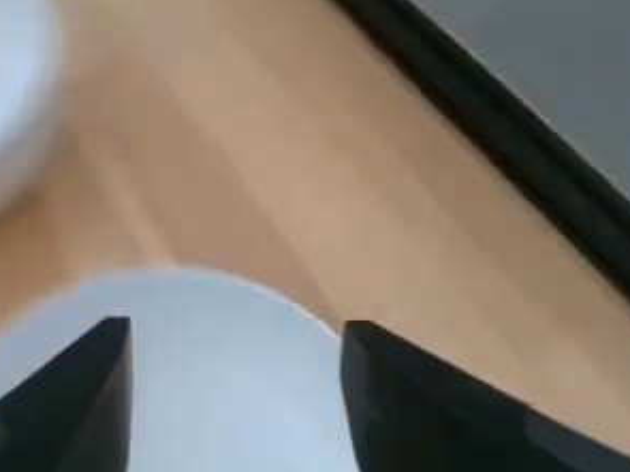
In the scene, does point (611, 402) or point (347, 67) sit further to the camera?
point (347, 67)

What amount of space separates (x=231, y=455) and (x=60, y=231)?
125 millimetres

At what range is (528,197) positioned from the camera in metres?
0.309

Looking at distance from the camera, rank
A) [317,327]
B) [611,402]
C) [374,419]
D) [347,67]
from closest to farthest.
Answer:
[374,419], [317,327], [611,402], [347,67]

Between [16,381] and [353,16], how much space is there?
0.787 ft

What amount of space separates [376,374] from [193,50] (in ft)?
0.939

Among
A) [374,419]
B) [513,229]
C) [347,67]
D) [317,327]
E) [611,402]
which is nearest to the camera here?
[374,419]

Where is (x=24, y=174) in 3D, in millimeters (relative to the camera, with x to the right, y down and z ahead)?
(-130, -28, 295)

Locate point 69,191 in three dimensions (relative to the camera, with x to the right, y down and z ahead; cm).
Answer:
(-11.3, -2.1, 30.8)

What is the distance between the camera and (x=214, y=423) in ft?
0.849

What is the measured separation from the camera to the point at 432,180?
0.312 meters

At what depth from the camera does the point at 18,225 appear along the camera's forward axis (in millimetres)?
299

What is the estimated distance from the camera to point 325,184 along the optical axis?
1.020 feet

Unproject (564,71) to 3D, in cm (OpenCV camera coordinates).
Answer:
(46.7, -31.4, 142.5)

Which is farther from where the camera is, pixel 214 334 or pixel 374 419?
pixel 214 334

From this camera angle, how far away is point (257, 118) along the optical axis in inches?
12.89

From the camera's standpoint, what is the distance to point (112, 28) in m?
0.354

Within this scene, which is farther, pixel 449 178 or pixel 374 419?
pixel 449 178

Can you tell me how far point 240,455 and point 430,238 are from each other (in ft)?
0.389

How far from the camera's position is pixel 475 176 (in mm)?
314

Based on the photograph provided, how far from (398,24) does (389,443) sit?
0.290 metres

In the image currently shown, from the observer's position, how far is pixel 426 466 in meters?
0.081

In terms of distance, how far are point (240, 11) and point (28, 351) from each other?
212 mm
